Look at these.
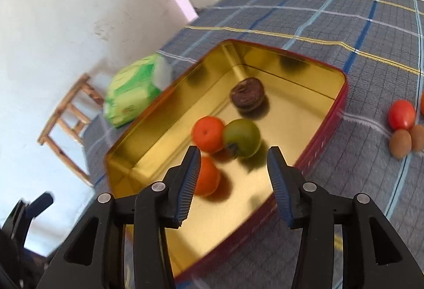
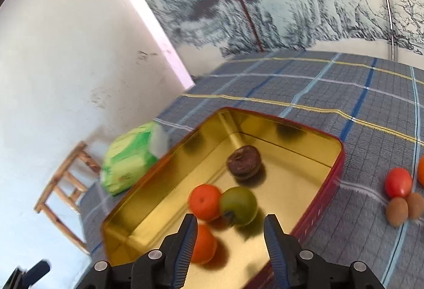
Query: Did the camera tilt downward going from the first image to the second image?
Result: no
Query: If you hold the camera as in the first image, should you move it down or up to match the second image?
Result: up
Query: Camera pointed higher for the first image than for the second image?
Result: no
